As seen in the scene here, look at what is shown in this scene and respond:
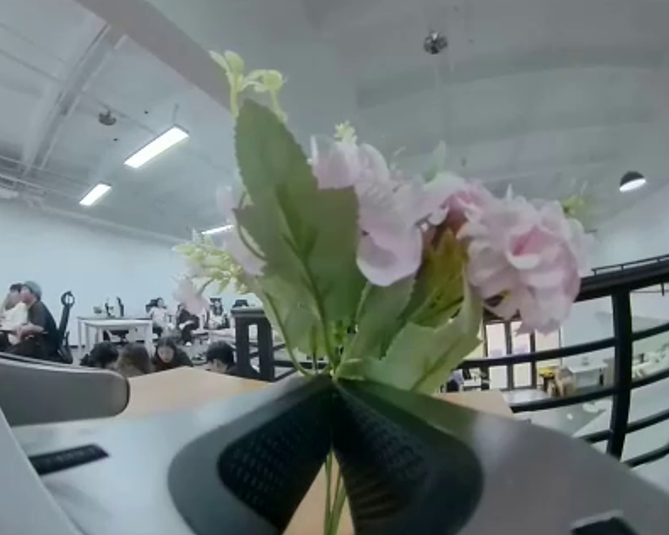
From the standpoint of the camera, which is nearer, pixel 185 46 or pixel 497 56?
pixel 185 46

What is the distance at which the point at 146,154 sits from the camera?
7.949 ft

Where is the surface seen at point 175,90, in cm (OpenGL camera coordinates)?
(-195.2, 210.8, -239.0)

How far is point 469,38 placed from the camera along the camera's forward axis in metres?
1.898

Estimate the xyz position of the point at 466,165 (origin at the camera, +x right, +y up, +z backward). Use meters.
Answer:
(2.599, 1.979, -4.432)

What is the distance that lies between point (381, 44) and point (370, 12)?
44.7 cm

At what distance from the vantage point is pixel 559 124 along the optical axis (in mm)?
3026

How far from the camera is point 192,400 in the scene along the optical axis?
696 mm

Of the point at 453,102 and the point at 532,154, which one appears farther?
the point at 532,154

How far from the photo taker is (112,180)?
13.212 feet

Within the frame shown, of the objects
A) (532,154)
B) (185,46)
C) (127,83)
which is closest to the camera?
(185,46)

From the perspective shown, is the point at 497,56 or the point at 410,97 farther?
the point at 410,97

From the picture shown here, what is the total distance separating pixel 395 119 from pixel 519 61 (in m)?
1.823

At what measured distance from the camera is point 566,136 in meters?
3.259

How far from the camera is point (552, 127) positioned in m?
3.134

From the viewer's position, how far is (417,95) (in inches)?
111.04

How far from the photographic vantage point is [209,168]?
4278mm

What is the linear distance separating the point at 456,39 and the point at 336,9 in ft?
4.381

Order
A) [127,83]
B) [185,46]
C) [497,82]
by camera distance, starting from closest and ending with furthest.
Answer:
[185,46]
[127,83]
[497,82]

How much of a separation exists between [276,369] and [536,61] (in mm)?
4094

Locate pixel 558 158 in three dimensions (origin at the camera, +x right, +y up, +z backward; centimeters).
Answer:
(455.5, 213.2, -390.6)

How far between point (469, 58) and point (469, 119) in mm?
1156

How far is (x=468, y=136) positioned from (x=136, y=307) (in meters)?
7.563
